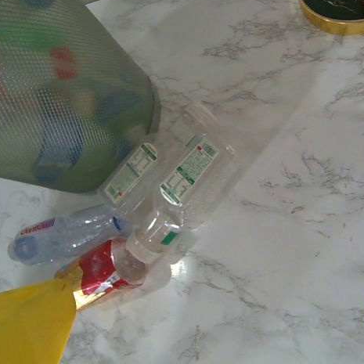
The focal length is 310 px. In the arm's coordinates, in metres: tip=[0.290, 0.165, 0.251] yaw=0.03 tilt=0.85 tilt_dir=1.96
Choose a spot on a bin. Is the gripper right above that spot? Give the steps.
Bin: pixel (47, 90)
Spot straight below the gripper: (313, 292)
Gap right in the image ~ -0.192 m
Gap up in the image ~ 0.167 m
Image right, in the arm's axes = (cos(yaw), sin(yaw)) = (cos(0.03), sin(0.03)) = (1.000, 0.030)
Image up, in the arm's axes = (-sin(yaw), cos(yaw)) = (-0.030, 1.000)
Move = gap right * image right + gap up * image up = -0.192 * (1.000, 0.030) + 0.167 * (-0.030, 1.000) = (-0.197, 0.161) m
Target = tip + move = (0.290, 0.165) + (-0.197, 0.161) = (0.093, 0.326) m
Length of the move = sqrt((-0.197)**2 + 0.161**2) = 0.254 m
Lined up (within 0.02 m)? 0.254 >= 0.02, so no
